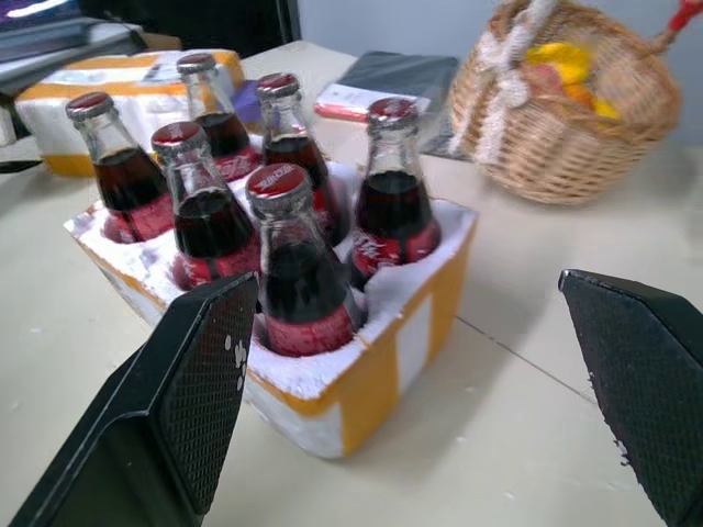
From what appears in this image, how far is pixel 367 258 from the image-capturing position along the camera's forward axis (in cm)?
26.6

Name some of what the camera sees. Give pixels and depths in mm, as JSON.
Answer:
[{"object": "cola bottles", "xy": [236, 209], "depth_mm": 253}]

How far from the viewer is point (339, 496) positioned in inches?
10.20

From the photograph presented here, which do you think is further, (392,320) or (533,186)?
(533,186)

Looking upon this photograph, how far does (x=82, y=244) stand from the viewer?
305 mm

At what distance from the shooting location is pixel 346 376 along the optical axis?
208mm

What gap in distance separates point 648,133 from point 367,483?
14.43 inches

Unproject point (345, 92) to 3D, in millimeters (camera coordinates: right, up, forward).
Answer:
(-4, 257, 650)

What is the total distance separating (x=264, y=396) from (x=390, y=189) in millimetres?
135

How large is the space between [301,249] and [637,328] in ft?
0.468

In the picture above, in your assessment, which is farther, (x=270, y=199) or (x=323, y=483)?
(x=323, y=483)

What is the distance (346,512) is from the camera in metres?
0.253

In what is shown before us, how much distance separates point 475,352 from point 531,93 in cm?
21.8

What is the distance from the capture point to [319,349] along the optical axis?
0.730 ft

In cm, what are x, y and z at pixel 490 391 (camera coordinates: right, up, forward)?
(10.0, -9.0, 30.3)

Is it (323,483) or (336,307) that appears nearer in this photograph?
(336,307)

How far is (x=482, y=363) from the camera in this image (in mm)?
319

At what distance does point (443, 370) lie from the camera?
317 millimetres
